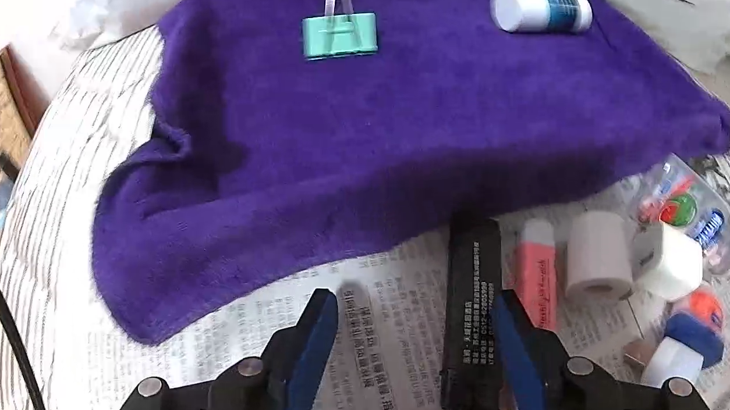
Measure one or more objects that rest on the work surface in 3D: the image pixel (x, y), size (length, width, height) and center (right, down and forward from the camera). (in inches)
1. white tape roll: [599, 271], [1.3, 1.1, 1.0], [3.6, 0.9, 4.9] in

